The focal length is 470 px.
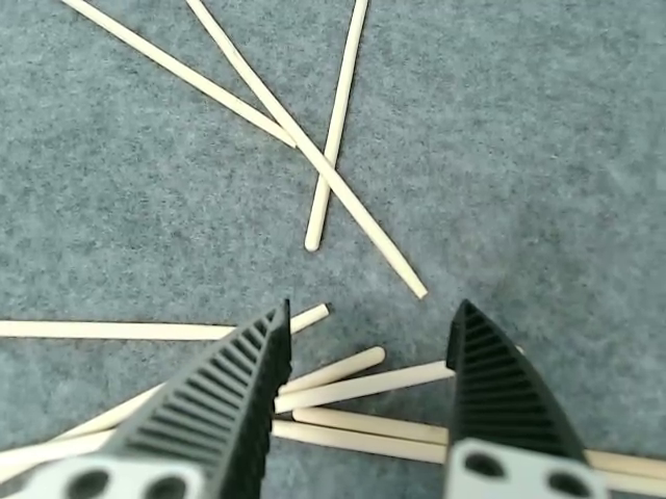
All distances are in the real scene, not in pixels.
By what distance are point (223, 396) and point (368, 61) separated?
170mm

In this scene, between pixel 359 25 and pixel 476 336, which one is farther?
pixel 359 25

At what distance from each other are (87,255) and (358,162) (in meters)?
0.111

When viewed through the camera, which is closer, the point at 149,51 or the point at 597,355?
the point at 597,355

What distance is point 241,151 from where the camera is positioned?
19.5 centimetres

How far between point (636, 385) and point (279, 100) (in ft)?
0.581

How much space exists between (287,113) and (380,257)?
73 millimetres

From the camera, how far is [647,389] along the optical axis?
167mm

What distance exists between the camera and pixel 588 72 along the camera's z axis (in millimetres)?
214

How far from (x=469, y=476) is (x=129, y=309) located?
0.138m

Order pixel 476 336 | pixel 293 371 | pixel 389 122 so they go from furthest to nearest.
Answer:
pixel 389 122
pixel 293 371
pixel 476 336

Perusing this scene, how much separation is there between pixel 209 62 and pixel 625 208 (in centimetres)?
18.7

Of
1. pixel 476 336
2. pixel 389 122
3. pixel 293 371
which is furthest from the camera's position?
pixel 389 122

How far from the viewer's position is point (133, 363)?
16.4cm

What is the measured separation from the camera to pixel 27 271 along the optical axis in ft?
0.573

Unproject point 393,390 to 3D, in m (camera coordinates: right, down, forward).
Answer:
(0.021, 0.048, 0.164)

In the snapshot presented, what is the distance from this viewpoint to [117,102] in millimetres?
202

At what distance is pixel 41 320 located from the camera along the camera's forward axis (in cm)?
16.9

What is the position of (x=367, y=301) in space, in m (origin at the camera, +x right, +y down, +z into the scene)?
(0.013, 0.019, 0.174)

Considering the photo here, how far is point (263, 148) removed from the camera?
0.643ft

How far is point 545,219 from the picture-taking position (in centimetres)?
18.8

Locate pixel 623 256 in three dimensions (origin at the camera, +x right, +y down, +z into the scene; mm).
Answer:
(113, 2, 184)
